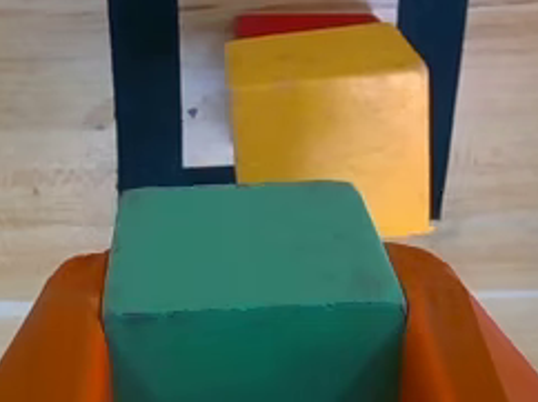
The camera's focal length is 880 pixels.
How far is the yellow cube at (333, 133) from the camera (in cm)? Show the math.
Real size ≈ 4.0 cm
Endpoints: (233, 143), (428, 125)
Size in the image = √((428 - 233)² + (143 - 125)²) = 196 px
Distance = focal length × real size / size in the image = 880 × 4.0 / 196 = 18.0 cm
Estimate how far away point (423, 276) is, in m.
0.123
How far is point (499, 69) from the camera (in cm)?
25.5
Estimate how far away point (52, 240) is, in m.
0.281
